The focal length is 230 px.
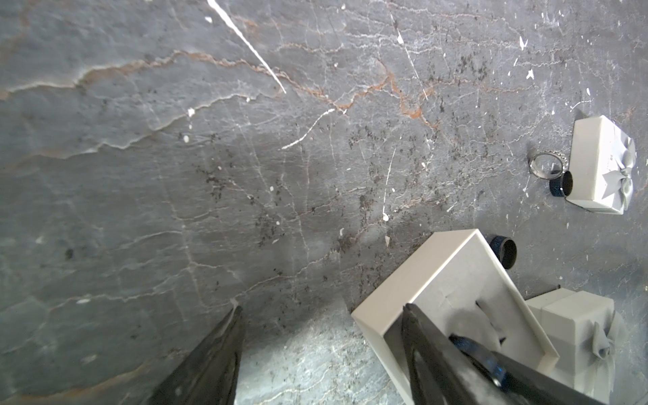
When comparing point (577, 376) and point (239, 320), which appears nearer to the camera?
point (239, 320)

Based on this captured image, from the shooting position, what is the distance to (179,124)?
85mm

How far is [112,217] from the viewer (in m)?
0.078

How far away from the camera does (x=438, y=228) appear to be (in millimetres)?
144

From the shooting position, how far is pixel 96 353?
7.7 cm

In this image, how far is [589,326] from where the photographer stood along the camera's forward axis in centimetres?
16.0

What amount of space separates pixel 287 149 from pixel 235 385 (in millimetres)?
90

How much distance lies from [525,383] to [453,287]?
35 millimetres

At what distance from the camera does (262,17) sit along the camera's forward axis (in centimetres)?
9.7

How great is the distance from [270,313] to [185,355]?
0.034 meters

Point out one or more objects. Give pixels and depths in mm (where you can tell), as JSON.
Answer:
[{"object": "open lift-off lid box", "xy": [453, 280], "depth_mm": 103}, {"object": "white lid", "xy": [603, 165]}, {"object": "grey bow", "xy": [601, 343]}, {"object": "thin silver ring", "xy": [541, 165]}]

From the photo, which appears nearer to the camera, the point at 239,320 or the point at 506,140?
the point at 239,320

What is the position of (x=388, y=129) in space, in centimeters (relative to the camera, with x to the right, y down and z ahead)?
(3.6, -3.4, 12.6)

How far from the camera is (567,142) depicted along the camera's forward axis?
0.703ft

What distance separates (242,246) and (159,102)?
5.9 centimetres

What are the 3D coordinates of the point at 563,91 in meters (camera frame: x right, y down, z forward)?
(0.221, -0.088, 0.208)

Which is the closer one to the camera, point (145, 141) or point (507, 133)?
point (145, 141)

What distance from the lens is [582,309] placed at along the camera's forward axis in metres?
0.168
